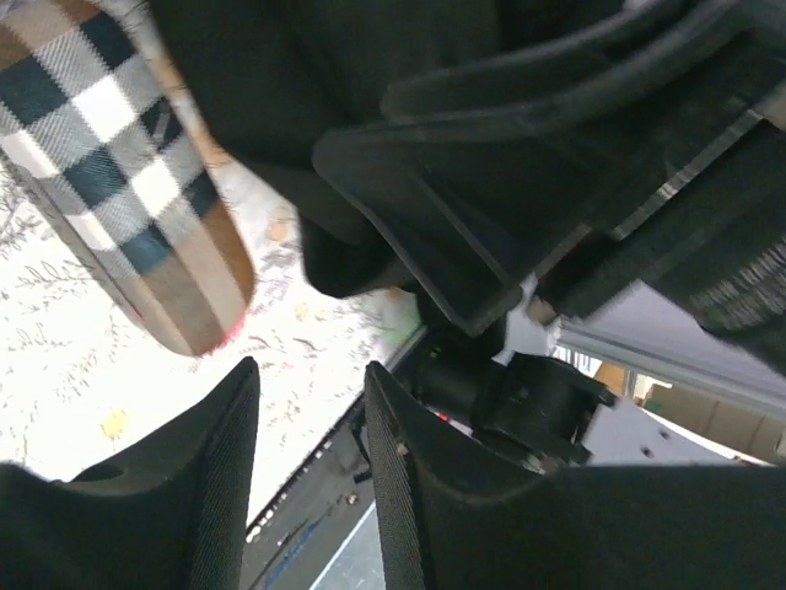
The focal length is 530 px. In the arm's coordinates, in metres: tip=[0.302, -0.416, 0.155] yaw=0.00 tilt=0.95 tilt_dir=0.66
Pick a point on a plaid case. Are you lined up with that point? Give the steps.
Plaid case: at (77, 111)
Where the gripper would land if it went straight down: (120, 285)
Gap right in the image ~ -0.013 m
Gap up in the image ~ 0.068 m
Image right, in the arm's axes = (cos(yaw), sin(yaw)) = (cos(0.00), sin(0.00)) = (1.000, 0.000)
Image up, in the arm's axes = (-sin(yaw), cos(yaw)) = (0.000, 1.000)
Move = gap right * image right + gap up * image up = -0.013 * (1.000, 0.000) + 0.068 * (0.000, 1.000) = (-0.013, 0.068) m
Goal = tip + move = (0.302, -0.416) + (-0.013, 0.068) = (0.289, -0.348) m
Length of the move = sqrt((-0.013)**2 + 0.068**2) = 0.069 m
Lined up (within 0.02 m)? 0.069 >= 0.02, so no
